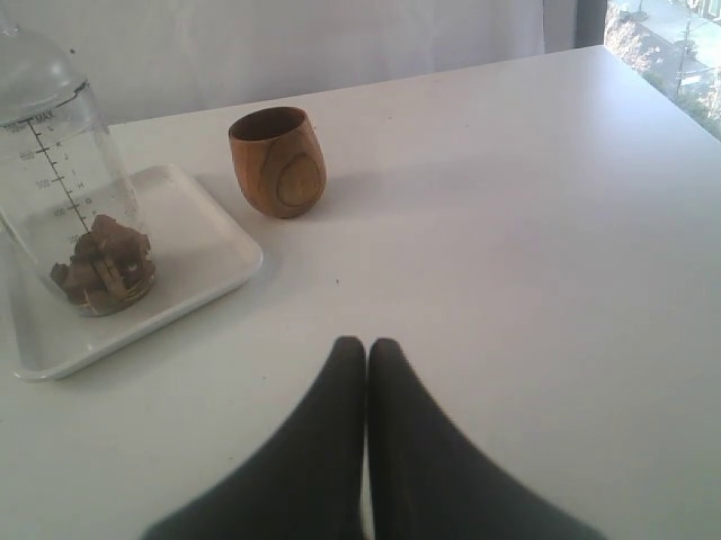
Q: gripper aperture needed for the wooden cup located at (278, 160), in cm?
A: That'd be about 7.9 cm.
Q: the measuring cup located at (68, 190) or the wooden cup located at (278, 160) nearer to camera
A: Looks like the measuring cup.
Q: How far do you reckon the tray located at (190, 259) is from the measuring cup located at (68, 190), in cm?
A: 12.3 cm
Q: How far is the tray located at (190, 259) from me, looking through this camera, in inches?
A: It's roughly 18.5 in from the lens.
